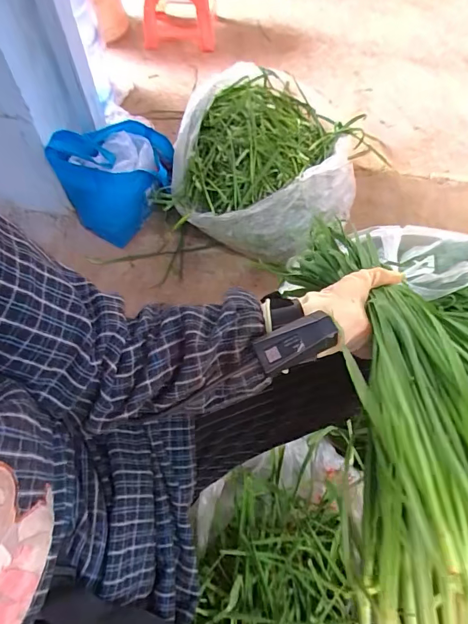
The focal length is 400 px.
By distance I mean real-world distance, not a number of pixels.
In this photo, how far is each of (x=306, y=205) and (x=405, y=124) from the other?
588 millimetres

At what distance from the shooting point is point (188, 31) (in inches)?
54.47

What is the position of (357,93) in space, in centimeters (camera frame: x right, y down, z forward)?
(41.3, -73.1, 135.1)

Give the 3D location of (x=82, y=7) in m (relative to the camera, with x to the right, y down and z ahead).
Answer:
(-0.382, -0.768, 1.020)

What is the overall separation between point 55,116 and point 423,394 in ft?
3.214

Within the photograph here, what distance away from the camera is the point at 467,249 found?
76.8 cm

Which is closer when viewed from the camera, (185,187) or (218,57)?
(185,187)

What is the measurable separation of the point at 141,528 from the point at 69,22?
95.5cm

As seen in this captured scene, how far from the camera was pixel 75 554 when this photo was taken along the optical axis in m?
0.332

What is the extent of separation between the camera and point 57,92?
909mm

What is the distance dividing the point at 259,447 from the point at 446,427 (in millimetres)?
227

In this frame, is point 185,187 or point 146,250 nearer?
point 185,187

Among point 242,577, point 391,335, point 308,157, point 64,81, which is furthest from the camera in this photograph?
point 308,157

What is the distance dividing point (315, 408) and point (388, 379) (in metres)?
0.141

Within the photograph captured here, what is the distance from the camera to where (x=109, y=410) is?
33.1 cm

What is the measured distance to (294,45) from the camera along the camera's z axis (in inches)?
60.84

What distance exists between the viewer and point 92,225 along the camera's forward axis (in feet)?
3.448

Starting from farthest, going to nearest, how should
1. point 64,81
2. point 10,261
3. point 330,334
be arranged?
point 64,81
point 330,334
point 10,261

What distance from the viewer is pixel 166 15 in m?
1.414

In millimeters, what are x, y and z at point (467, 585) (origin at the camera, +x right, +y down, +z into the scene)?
(145, 169, 250)

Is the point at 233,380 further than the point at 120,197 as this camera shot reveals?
No

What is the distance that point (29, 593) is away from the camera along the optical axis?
245 millimetres

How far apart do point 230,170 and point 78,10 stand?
0.582 metres
